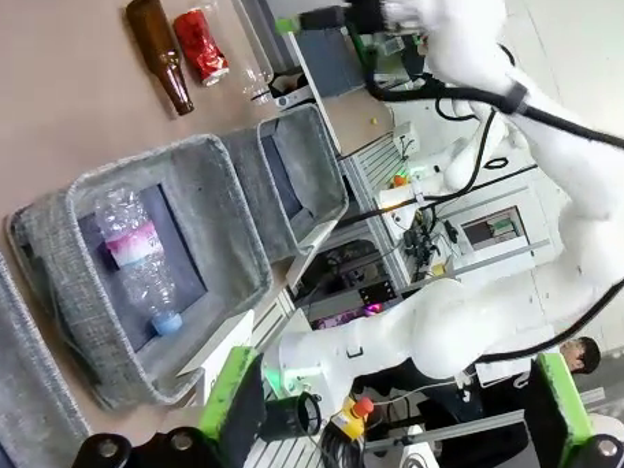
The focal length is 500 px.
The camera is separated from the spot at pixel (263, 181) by 0.73 metres.
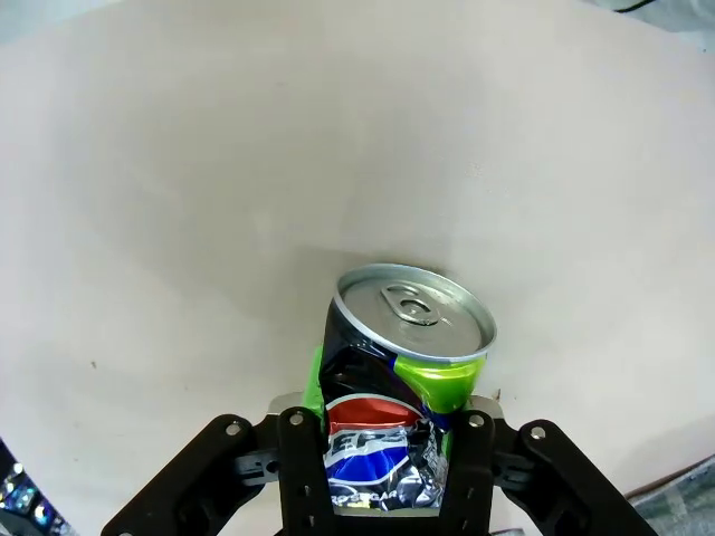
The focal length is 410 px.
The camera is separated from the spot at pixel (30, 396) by 0.18 metres.
